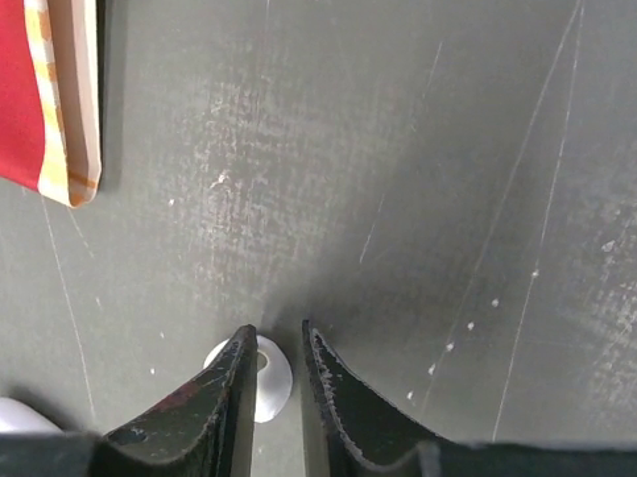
- Camera distance of the spot at column 50, row 395 in mm? A rough figure will do. Tell me briefly.
- The depth of the spot at column 50, row 395 is 205mm.
- Check: the spot at column 479, row 415 nearer than 70mm to camera? Write 1 for yes and 0 for no.
- 0
- What's the camera depth reading for the spot at column 441, row 308 in mm? A rough figure will do. Use a full sentence.
- The estimated depth of the spot at column 441, row 308 from the camera is 134mm.
- In this picture, how far from the camera is the spot at column 391, row 65 in mm? A rough figure will do. Use a full sentence.
- Relative to the camera, the spot at column 391, row 65 sits at a depth of 122mm.
- Report the depth difference of the spot at column 4, row 343 with respect to the spot at column 194, row 56. [mm] A rough figure will do. Use a full sentence.
- Relative to the spot at column 194, row 56, the spot at column 4, row 343 is further back by 67mm.
- distance from camera to the spot at column 268, row 21 in mm? A rough figure will do. Use a full sentence.
- The spot at column 268, row 21 is at a depth of 130mm.
